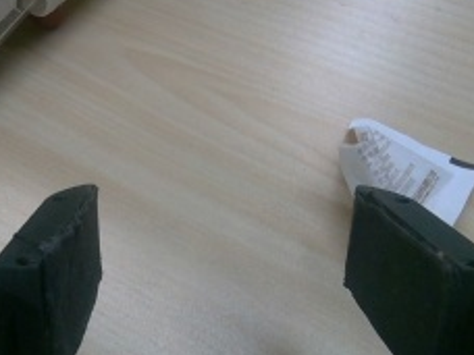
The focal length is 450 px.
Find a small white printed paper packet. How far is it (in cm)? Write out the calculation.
Location: (410, 169)
Edge pixels: (339, 146), (467, 201)
Span in pixels = sqrt((467 - 339)^2 + (201 - 146)^2) = 139 px
Physical span: about 4.7 cm
Depth = focal length * physical span / span in pixels = 450 * 4.7 / 139 = 15.2 cm
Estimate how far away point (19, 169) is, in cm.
16.5
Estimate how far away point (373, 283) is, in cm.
8.8
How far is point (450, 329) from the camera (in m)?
0.07
